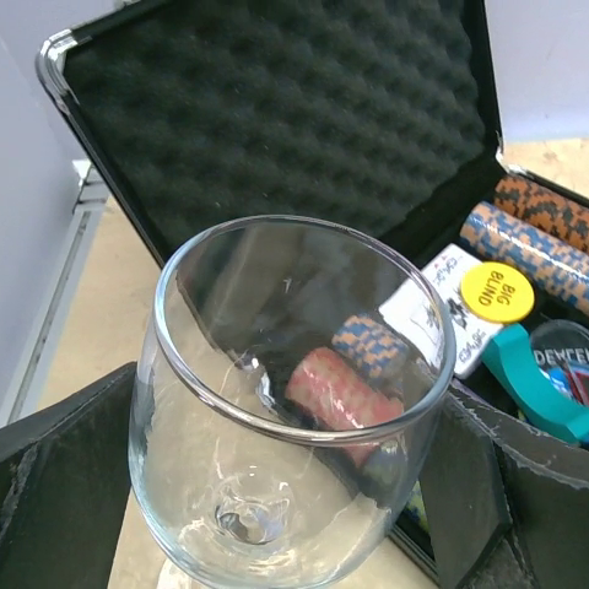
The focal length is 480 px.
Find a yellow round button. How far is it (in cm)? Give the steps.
Pixel: (496, 291)
Edges: (464, 276), (531, 309)
Size in pixels = √((531 − 464)² + (309 − 276)²) = 75 px
Real size ≈ 5.0 cm
Distance from the camera = focal length × real size / size in pixels = 480 × 5.0 / 75 = 32.0 cm
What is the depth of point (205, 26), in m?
0.238
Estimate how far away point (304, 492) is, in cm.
10.2
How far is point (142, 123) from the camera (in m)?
0.234
